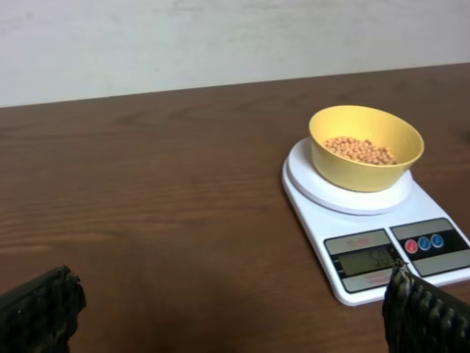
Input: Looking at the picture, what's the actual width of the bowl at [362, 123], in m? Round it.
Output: roughly 0.11 meters
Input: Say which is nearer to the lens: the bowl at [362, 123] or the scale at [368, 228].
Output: The scale is closer.
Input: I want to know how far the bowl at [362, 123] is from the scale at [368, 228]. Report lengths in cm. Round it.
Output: About 14 centimeters.
